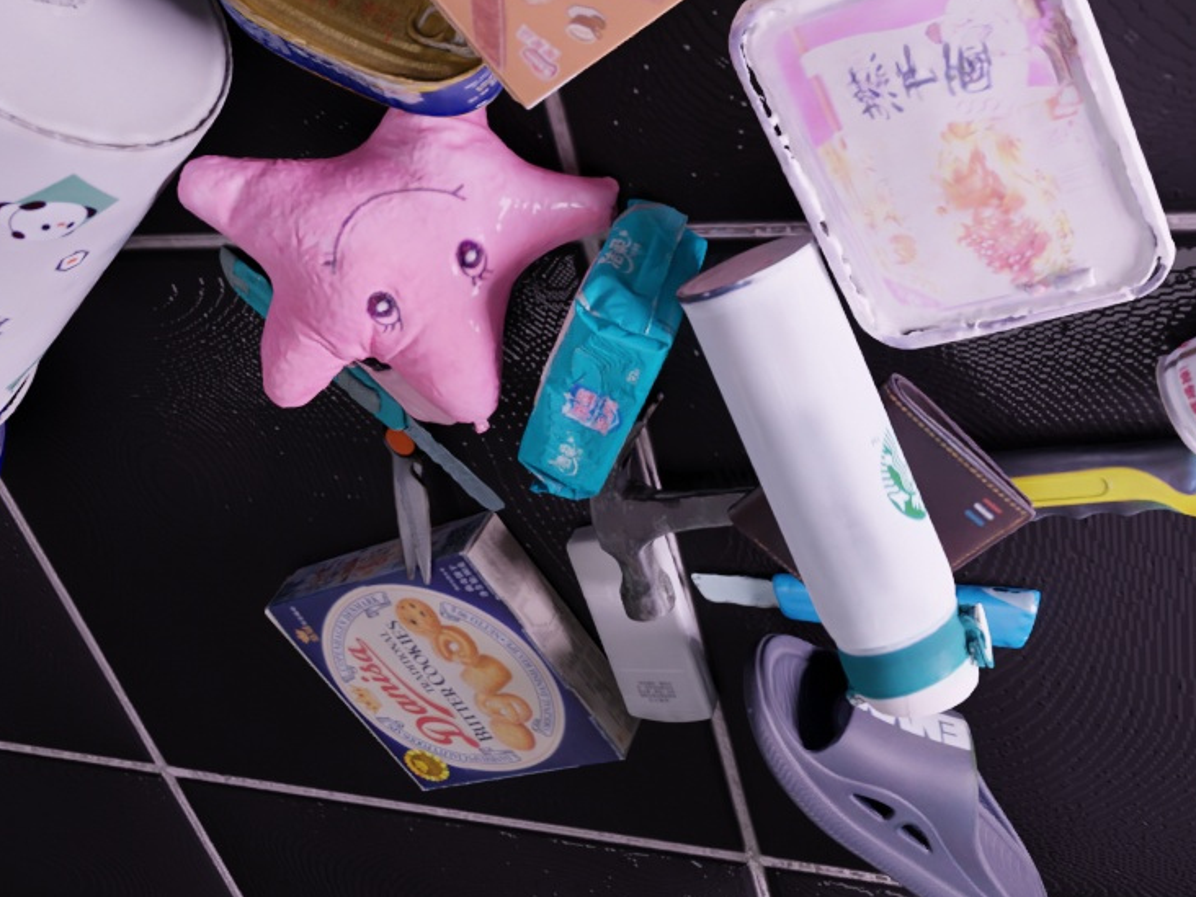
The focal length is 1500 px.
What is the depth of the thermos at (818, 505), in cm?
68.1
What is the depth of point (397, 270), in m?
0.674
